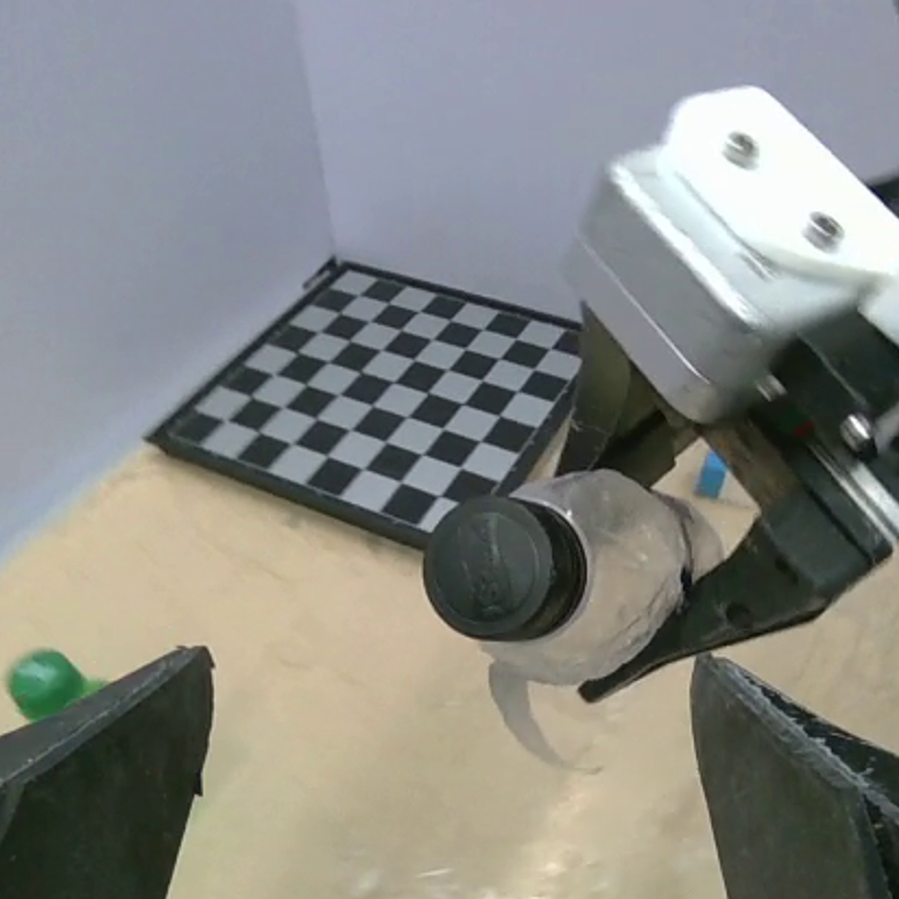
Query: Would the black cap at (505, 557) need a longer hook than the green bottle at (42, 681) to pull it in to the camera?
Result: no
Query: Which side edge, left or right, would the green bottle at (42, 681) leave the frame through if it took the shortest horizontal path out?
Result: left
Query: To tow the black cap at (505, 557) farther from the green bottle at (42, 681), which way should the robot drag it, left or right?
Result: right
Query: Which fits the blank to make this false, farther from or closer to: 'the black cap at (505, 557) is ___ the camera than the green bottle at (42, 681)'?
Result: farther from
